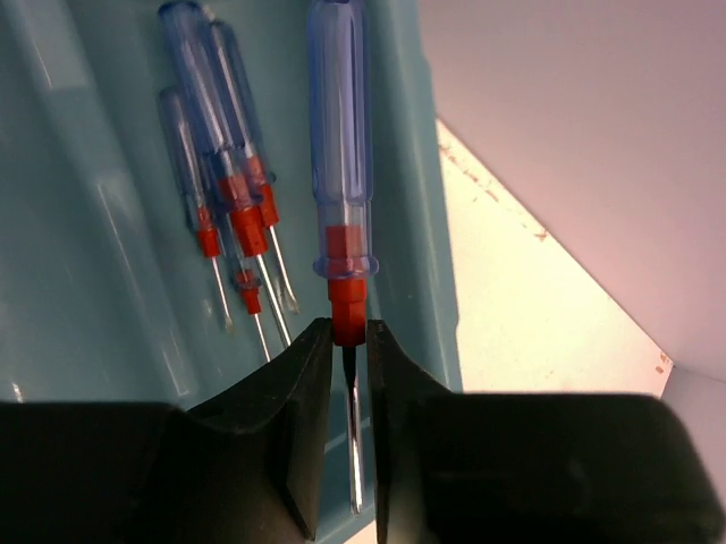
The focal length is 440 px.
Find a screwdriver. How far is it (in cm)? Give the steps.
Pixel: (346, 261)
Edges: (318, 257), (372, 256)
Size in the image = √((372 - 318)² + (257 - 256)²) = 54 px
True size ≈ 1.6 cm
Depth = focal length × true size / size in the image = 440 × 1.6 / 54 = 13.0 cm
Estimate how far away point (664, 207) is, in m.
0.304
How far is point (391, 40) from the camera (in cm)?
18.8
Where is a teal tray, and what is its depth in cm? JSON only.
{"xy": [109, 314], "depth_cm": 19.9}
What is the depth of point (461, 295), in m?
0.367
